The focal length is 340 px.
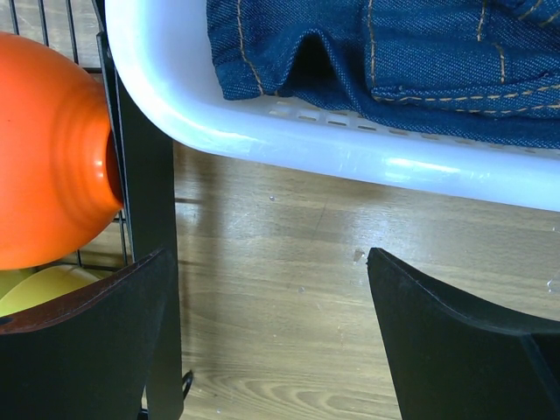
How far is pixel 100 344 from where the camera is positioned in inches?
3.55

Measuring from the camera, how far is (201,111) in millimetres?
108

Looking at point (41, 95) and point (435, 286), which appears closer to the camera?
point (435, 286)

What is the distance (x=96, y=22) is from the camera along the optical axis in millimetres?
203

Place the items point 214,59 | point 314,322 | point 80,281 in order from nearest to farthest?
point 214,59 < point 80,281 < point 314,322

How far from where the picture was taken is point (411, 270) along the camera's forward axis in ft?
0.37

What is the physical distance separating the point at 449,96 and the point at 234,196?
0.15 meters

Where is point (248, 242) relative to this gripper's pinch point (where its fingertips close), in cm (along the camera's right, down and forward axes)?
(-1.7, 0.2, 8.6)

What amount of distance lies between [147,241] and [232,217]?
6.5 centimetres

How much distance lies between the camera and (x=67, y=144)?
140mm

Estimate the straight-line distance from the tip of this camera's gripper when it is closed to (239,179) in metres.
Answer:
0.09

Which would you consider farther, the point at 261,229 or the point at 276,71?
the point at 261,229

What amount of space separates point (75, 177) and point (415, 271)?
139 mm

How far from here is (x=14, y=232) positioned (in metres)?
0.14

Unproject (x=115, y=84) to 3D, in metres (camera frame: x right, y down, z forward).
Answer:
(-0.071, -0.054, 0.145)

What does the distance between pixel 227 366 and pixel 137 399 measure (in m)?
0.17

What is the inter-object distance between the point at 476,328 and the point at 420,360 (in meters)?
0.03

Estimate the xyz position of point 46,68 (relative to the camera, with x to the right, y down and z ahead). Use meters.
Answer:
(-0.099, -0.060, 0.143)

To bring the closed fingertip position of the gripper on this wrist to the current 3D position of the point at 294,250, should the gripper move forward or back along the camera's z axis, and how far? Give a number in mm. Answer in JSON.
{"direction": "forward", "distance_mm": 82}

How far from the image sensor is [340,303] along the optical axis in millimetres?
238

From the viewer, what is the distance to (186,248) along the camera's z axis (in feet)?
0.80

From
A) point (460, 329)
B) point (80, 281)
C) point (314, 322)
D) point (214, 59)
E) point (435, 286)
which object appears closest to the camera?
point (460, 329)

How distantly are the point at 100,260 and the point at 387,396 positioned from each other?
0.782 feet

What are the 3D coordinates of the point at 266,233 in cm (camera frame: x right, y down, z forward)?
(-1.1, 1.4, 23.0)

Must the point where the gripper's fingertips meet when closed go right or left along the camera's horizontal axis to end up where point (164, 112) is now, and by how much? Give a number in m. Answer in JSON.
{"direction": "left", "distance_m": 0.031}

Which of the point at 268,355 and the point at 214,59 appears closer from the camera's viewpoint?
the point at 214,59

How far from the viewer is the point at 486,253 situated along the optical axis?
0.21 m
